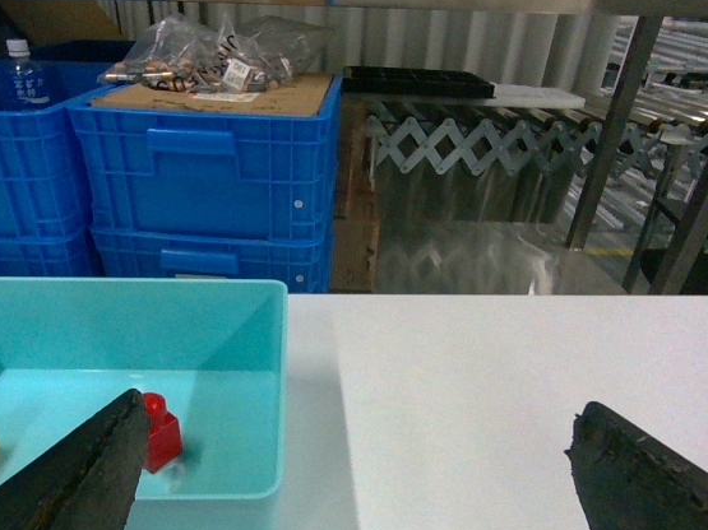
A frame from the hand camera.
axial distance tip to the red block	0.21 metres
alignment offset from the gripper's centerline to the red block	0.12 metres left, 0.22 metres down
